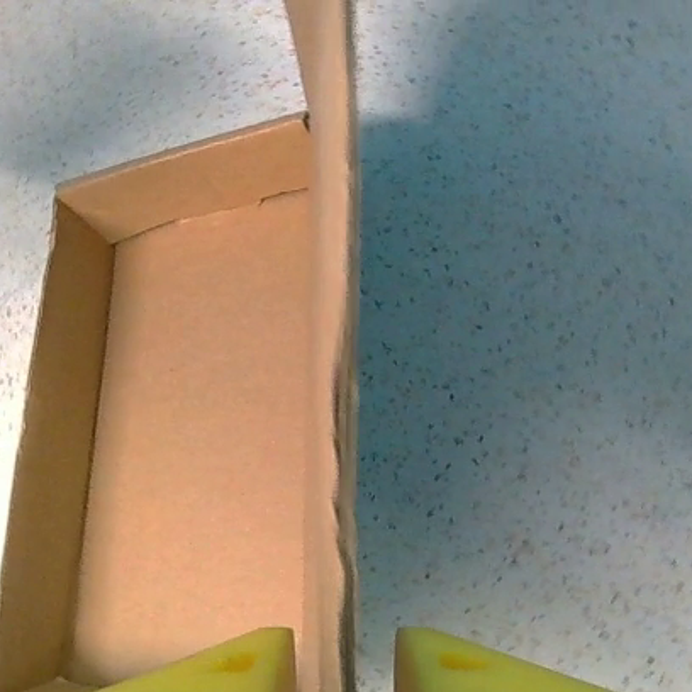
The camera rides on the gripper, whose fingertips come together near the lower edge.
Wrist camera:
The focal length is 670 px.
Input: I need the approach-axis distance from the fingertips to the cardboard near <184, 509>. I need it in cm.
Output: 20.5 cm along the approach axis.
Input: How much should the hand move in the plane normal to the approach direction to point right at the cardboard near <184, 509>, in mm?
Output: It's 77 mm left and 115 mm down in the gripper's frame.
